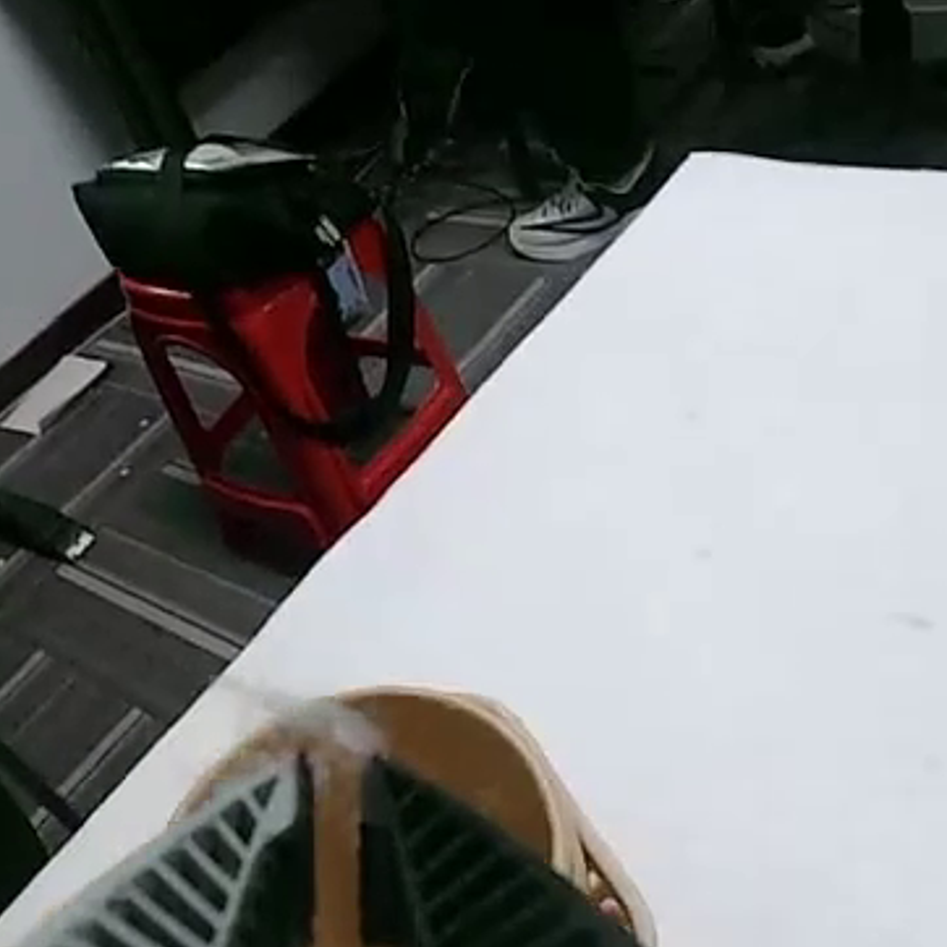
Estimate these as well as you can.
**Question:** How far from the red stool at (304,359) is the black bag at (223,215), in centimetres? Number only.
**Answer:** 20.6

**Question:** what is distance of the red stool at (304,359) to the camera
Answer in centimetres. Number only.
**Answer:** 146.1

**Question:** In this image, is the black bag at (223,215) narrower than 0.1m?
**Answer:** nope

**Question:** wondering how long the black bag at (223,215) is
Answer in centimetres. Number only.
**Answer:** 42.0

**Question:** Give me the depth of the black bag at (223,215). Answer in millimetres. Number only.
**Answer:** 1335

